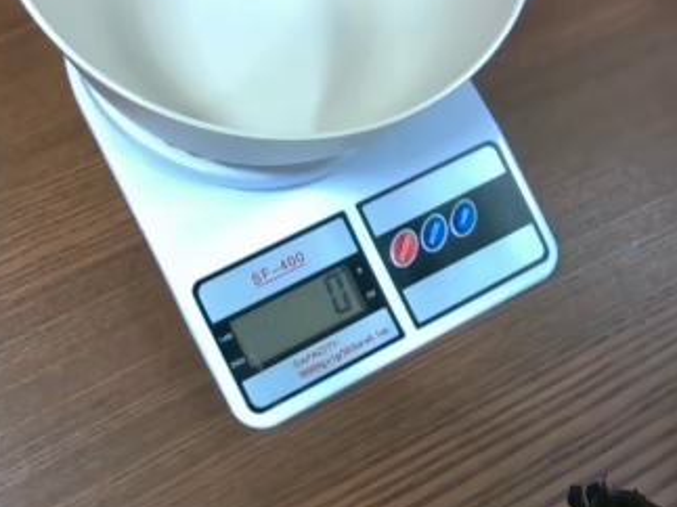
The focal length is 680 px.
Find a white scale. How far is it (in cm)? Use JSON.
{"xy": [325, 269], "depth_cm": 26.6}
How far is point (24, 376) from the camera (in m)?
0.264
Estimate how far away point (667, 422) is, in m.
0.293
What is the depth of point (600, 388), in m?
0.292
